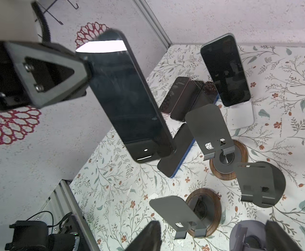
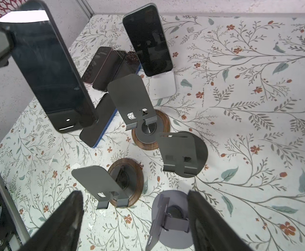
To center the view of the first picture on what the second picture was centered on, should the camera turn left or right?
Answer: right
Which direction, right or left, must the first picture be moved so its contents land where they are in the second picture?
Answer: left
